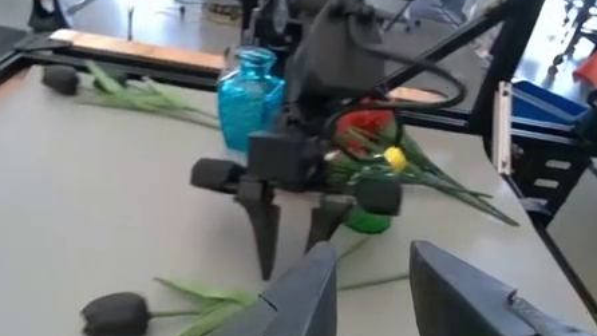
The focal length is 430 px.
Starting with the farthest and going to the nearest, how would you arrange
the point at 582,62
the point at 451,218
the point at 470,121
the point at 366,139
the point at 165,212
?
the point at 582,62 → the point at 470,121 → the point at 366,139 → the point at 451,218 → the point at 165,212

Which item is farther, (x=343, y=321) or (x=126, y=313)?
(x=343, y=321)

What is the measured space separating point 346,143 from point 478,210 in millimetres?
197

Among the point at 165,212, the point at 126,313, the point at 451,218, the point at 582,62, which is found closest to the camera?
the point at 126,313

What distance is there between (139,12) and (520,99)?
2834mm

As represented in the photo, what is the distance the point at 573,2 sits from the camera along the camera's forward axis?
11.476 ft

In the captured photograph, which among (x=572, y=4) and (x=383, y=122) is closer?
(x=383, y=122)

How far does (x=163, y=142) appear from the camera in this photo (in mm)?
572

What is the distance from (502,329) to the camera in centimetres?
5.9

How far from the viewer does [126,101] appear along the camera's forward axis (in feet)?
2.040

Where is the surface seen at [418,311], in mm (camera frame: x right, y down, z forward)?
(27, 32, 94)

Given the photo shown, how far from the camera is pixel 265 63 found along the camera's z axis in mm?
532

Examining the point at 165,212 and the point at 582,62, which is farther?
the point at 582,62

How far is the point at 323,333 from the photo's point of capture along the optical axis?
0.076 metres

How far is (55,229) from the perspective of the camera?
42.1cm

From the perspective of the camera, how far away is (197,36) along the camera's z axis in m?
3.260

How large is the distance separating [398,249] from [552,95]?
9.427ft

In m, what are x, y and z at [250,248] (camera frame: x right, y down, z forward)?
(-0.047, 0.081, 0.437)

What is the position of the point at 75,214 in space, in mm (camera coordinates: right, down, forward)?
(-217, 47, 440)

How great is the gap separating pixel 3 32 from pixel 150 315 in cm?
304.3

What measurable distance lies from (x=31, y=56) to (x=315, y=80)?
1.773ft

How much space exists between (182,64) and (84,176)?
0.309m

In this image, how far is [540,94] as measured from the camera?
2.847m
